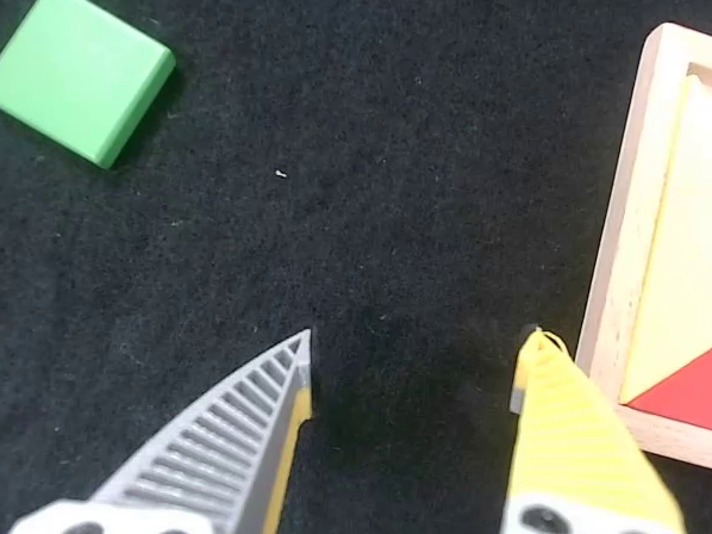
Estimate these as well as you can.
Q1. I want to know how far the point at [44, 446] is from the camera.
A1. 13.7 centimetres.

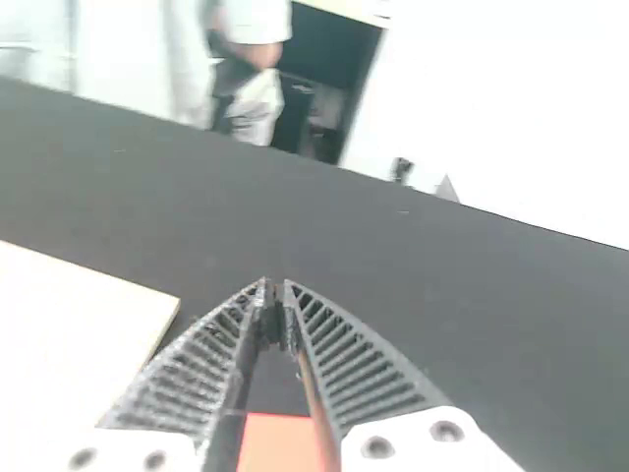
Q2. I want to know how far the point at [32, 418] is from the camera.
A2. 19.9 centimetres.

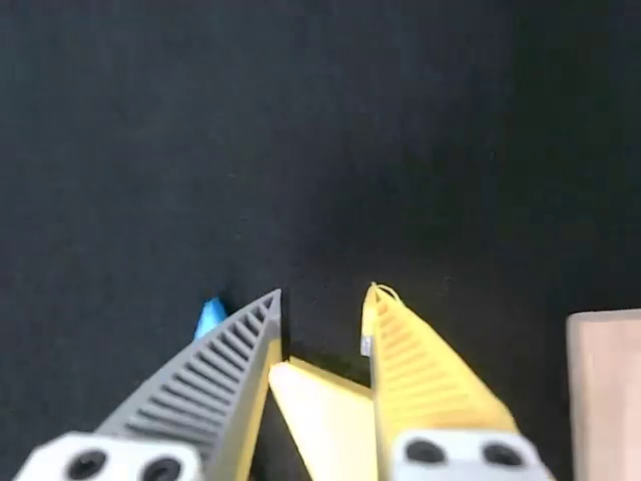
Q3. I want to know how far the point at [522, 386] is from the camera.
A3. 13.5 centimetres.

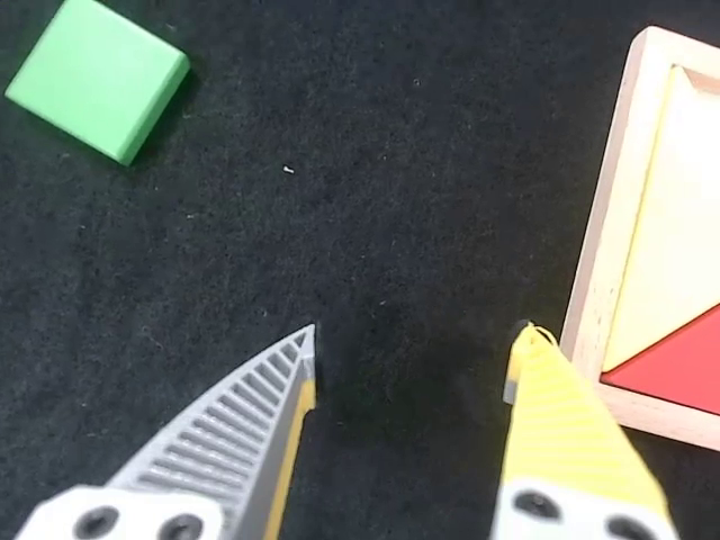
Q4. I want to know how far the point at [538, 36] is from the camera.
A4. 16.4 centimetres.

